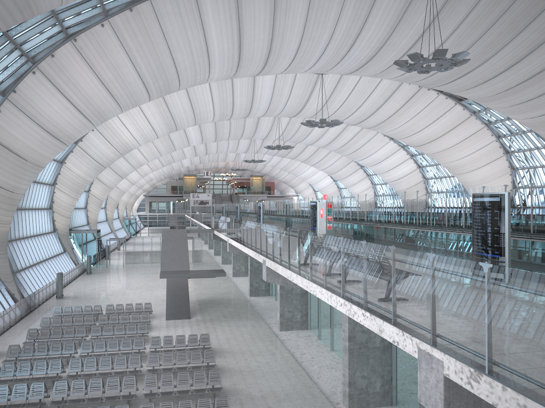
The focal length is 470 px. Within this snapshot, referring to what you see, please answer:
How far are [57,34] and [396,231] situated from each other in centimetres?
1897

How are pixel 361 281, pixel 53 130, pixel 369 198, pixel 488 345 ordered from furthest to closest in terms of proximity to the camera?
pixel 53 130 > pixel 369 198 > pixel 361 281 > pixel 488 345

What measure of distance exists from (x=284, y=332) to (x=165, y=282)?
18803 mm

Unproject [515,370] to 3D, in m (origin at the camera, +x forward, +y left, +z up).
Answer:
(4.07, -2.10, -1.44)

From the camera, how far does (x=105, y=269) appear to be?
163 feet

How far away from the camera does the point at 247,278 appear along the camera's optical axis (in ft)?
145

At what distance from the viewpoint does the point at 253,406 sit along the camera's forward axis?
50.9 feet

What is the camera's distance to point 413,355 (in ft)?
19.1

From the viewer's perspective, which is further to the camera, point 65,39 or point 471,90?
point 471,90

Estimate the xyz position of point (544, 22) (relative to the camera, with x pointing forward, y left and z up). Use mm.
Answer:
(29548, -17043, 11412)

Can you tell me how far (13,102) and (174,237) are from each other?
485 inches

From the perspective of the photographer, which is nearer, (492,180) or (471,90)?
(471,90)

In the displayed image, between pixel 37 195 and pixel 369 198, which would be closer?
pixel 369 198

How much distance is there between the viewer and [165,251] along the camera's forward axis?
96.5 ft

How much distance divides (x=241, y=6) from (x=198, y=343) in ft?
59.0

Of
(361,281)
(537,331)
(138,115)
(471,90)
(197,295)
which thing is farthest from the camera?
(138,115)

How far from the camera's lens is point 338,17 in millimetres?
28350

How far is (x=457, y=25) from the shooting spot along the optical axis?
97.8 feet

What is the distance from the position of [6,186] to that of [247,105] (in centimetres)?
2590

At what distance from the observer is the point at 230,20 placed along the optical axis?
26.9 meters

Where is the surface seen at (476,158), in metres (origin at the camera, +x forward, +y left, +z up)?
(53.64, -23.14, 5.23)

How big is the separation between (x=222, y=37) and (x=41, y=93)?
10539 mm

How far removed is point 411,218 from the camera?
60.4ft
